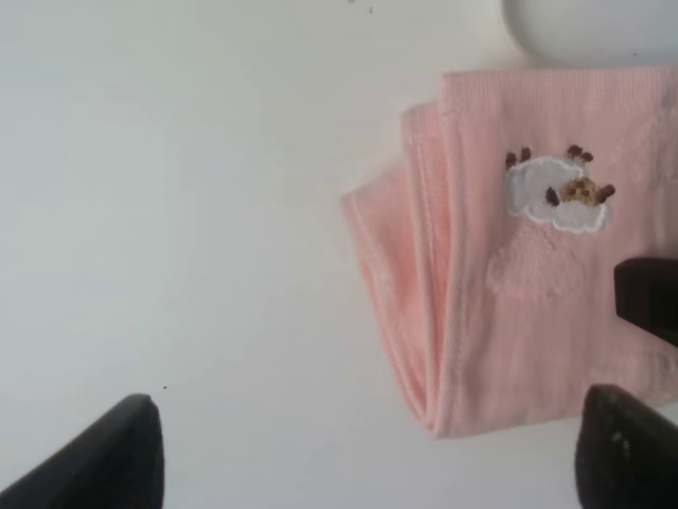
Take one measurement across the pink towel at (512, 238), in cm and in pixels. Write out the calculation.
Actual size ≈ 14.3 cm
Opposite edges: (509, 73), (516, 425)
Size in pixels = √((516 − 509)² + (425 − 73)²) = 352 px
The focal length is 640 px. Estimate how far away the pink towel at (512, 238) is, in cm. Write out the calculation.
Distance = focal length × actual size / size in pixels = 640 × 14.3 / 352 = 26.0 cm
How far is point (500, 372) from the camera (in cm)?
26.4
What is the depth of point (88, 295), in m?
0.295
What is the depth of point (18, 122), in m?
0.284
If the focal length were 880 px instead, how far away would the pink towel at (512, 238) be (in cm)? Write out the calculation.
Distance = focal length × actual size / size in pixels = 880 × 14.3 / 352 = 35.8 cm
